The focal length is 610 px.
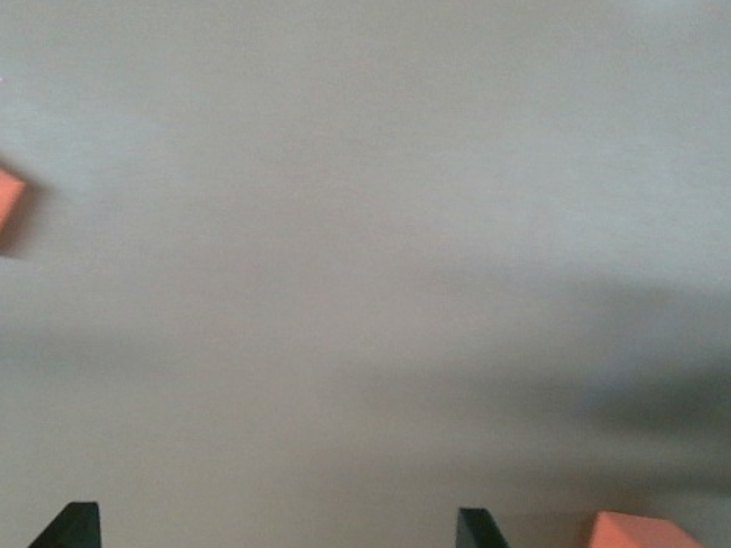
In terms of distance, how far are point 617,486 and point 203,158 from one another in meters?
0.419

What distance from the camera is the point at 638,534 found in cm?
46.6

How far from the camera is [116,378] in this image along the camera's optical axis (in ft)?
1.462

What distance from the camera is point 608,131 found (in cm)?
47.0

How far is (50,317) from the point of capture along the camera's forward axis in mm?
436

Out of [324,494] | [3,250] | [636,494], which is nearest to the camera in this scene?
[3,250]

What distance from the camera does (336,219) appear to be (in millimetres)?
453

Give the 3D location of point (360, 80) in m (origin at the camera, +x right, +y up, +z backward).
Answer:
(-0.005, 0.139, -0.445)

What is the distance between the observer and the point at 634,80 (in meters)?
0.468

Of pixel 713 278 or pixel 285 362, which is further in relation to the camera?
pixel 713 278

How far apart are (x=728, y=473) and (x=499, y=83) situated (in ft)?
1.209

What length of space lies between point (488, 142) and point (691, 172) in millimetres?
158

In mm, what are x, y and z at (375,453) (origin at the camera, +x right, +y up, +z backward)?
(8, -143, -475)

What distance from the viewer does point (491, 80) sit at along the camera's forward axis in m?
0.456

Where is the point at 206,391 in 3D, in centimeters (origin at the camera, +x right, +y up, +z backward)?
(-12.2, -9.0, -45.4)

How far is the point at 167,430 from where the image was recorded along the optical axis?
454 millimetres

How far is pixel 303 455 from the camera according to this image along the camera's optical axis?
18.43 inches

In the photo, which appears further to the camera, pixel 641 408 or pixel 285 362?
pixel 641 408

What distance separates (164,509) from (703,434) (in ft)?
1.442

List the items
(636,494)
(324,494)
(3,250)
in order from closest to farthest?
(3,250) → (324,494) → (636,494)

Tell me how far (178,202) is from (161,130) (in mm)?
52

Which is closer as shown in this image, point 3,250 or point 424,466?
point 3,250

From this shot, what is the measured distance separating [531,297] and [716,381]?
0.170 meters
